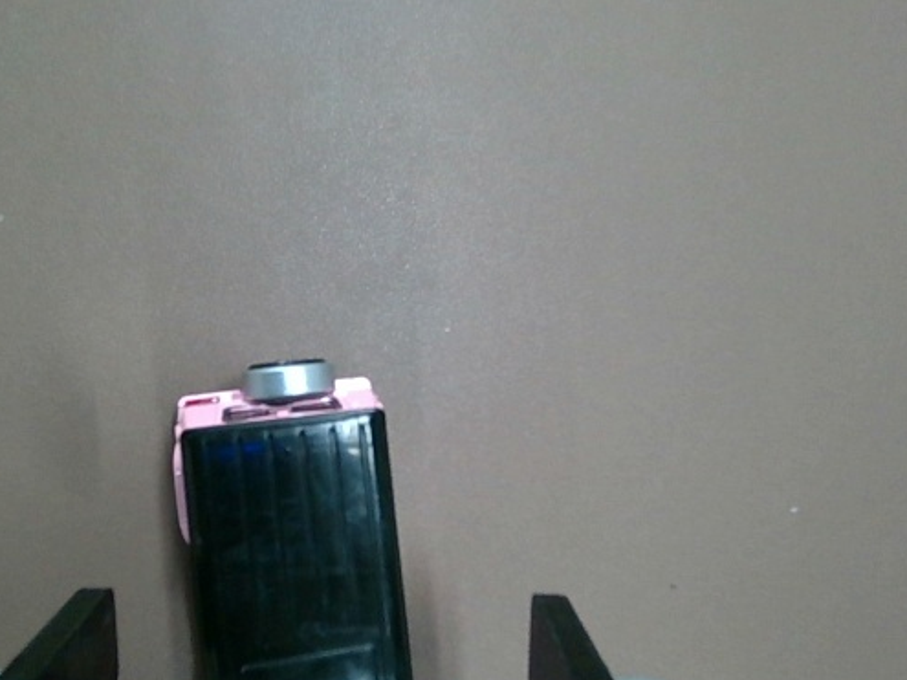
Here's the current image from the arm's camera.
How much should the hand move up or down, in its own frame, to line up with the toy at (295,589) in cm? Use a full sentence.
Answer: For the arm to point straight at the toy at (295,589), its up/down shift in the gripper's own frame is 0.7 cm up.
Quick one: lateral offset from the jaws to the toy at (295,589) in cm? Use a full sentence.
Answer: Taken left-right from the claw, the toy at (295,589) is located 0.7 cm to the left.
